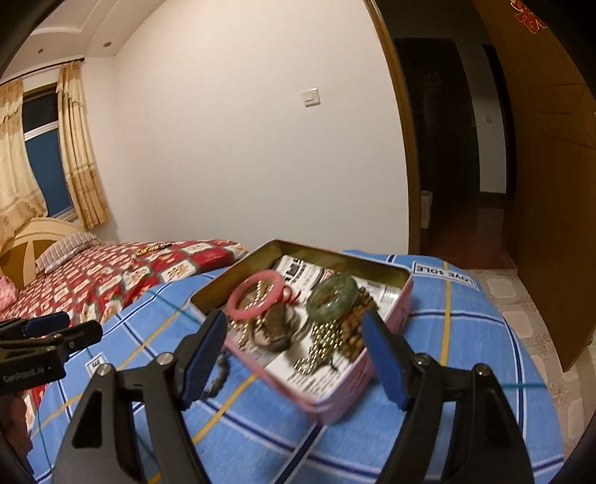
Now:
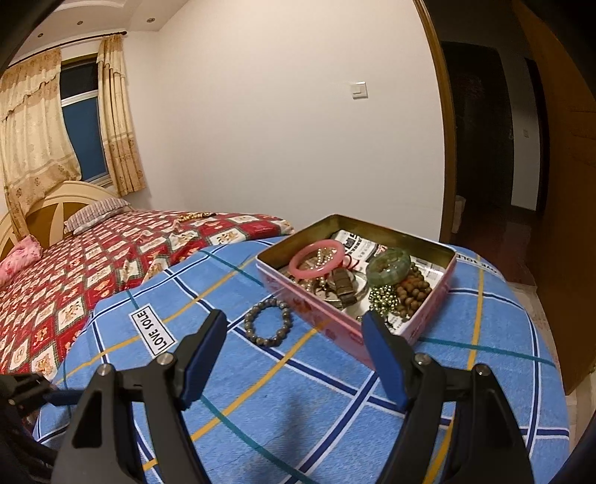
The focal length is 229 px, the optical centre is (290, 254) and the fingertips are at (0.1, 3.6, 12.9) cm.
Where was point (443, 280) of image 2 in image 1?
[398, 304]
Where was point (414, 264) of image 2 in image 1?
[365, 288]
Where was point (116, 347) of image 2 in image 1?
[77, 397]
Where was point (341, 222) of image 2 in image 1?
[282, 247]
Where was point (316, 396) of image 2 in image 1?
[251, 453]
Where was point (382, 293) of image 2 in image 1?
[323, 331]
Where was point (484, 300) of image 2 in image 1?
[452, 322]
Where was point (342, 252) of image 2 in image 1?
[280, 284]
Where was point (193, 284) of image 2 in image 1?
[140, 329]
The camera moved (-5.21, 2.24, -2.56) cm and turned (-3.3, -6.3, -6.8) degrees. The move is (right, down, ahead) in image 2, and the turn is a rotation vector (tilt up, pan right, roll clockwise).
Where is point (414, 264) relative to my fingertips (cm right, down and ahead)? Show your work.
Same point in image 1: (365, 288)
Lens distortion: too large to triangulate
Depth ≈ 24.7 cm
Right of the camera ≈ 15.0 cm
Down from the camera ≈ 1.2 cm
Offset = (right, down, depth) - fingertips = (15.0, 1.2, 24.7) - (0.1, 3.6, 12.9) = (14.9, -2.4, 11.8) cm
Between the fingers? no
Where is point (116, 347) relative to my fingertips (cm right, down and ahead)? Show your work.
Same point in image 1: (77, 397)
Lens distortion: too large to triangulate
Depth ≈ 20.5 cm
Right of the camera ≈ -21.9 cm
Down from the camera ≈ 11.7 cm
Offset = (right, down, depth) - fingertips = (-21.9, 11.7, 20.5) - (0.1, 3.6, 12.9) = (-22.0, 8.1, 7.6) cm
Between the fingers? no
